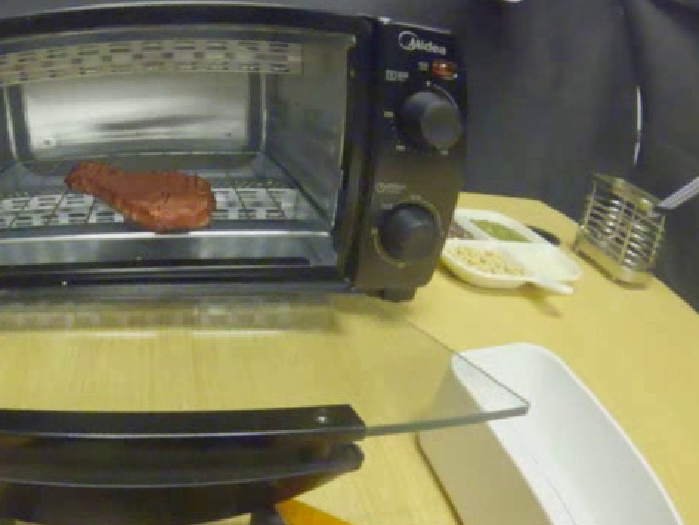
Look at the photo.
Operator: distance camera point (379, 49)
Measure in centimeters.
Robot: It's about 23.2 cm away.
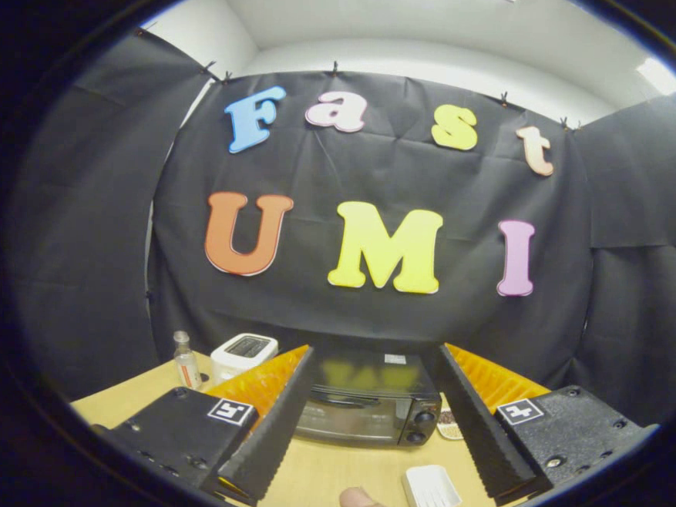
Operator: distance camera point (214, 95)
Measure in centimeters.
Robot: It's about 84.5 cm away.
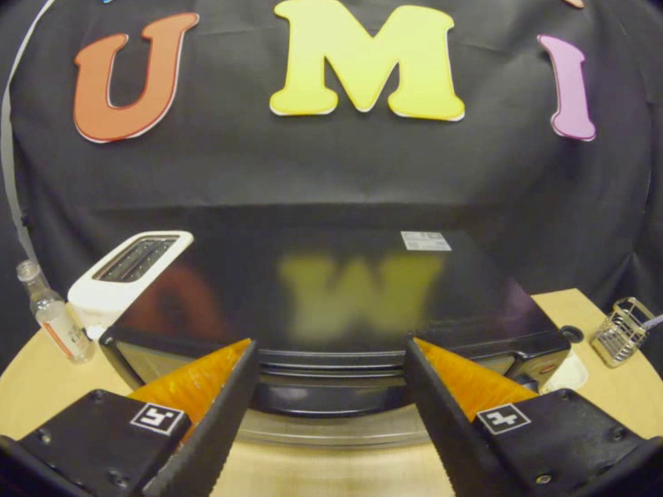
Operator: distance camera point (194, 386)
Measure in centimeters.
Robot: It's about 9.6 cm away.
